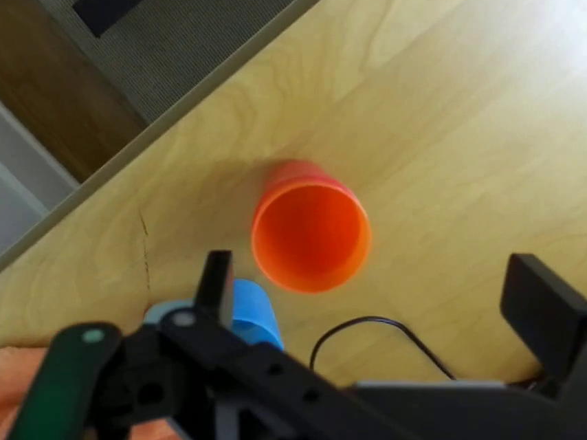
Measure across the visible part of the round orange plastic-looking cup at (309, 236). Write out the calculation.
Physical size ~ 8.0 cm
Endpoints: (286, 289), (334, 179)
Size in the image = sqrt((334 - 286)**2 + (289 - 179)**2) = 120 px
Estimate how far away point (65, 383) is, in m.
0.092
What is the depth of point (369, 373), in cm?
48.6
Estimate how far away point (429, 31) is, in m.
0.378
